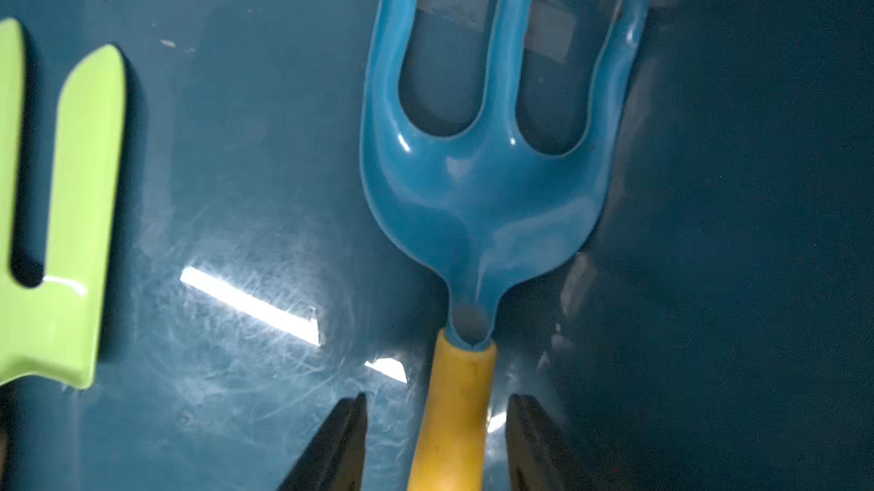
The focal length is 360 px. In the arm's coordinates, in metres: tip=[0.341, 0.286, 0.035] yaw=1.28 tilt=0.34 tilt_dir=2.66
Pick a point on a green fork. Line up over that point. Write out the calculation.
Green fork: pixel (6, 208)
Spot straight below the gripper: (428, 421)
Gap right in the image: about -0.109 m
Gap up in the image: about 0.051 m
Image right, in the arm's axes = (cos(yaw), sin(yaw)) = (cos(1.28), sin(1.28)) = (0.287, 0.958)
Image up, in the arm's axes = (-sin(yaw), cos(yaw)) = (-0.958, 0.287)
Move = gap right * image right + gap up * image up = -0.109 * (0.287, 0.958) + 0.051 * (-0.958, 0.287) = (-0.080, -0.090) m
New position = tip + move = (0.341, 0.286) + (-0.080, -0.090) = (0.261, 0.196) m
Distance to move = sqrt((-0.080)^2 + (-0.090)^2) = 0.120 m
Lined up before moving (within 0.02 m)? 0.120 >= 0.02, so no
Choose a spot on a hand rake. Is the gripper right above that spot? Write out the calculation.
Hand rake: pixel (484, 195)
Spot straight below the gripper: (428, 421)
Gap right in the image: about 0.016 m
Gap up in the image: about 0.055 m
Image right, in the arm's axes = (cos(yaw), sin(yaw)) = (cos(1.28), sin(1.28)) = (0.287, 0.958)
Image up, in the arm's axes = (-sin(yaw), cos(yaw)) = (-0.958, 0.287)
Move = gap right * image right + gap up * image up = 0.016 * (0.287, 0.958) + 0.055 * (-0.958, 0.287) = (-0.048, 0.031) m
New position = tip + move = (0.341, 0.286) + (-0.048, 0.031) = (0.293, 0.317) m
Distance to move = sqrt((-0.048)^2 + 0.031^2) = 0.057 m
Lined up (within 0.02 m)? 0.057 >= 0.02, so no
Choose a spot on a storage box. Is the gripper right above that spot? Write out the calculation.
Storage box: pixel (241, 119)
Spot straight below the gripper: (428, 421)
Gap right in the image: about -0.050 m
Gap up in the image: about 0.073 m
Image right, in the arm's axes = (cos(yaw), sin(yaw)) = (cos(1.28), sin(1.28)) = (0.287, 0.958)
Image up, in the arm's axes = (-sin(yaw), cos(yaw)) = (-0.958, 0.287)
Move = gap right * image right + gap up * image up = -0.050 * (0.287, 0.958) + 0.073 * (-0.958, 0.287) = (-0.084, -0.027) m
New position = tip + move = (0.341, 0.286) + (-0.084, -0.027) = (0.257, 0.259) m
Distance to move = sqrt((-0.084)^2 + (-0.027)^2) = 0.088 m
Lined up (within 0.02 m)? 0.088 >= 0.02, so no
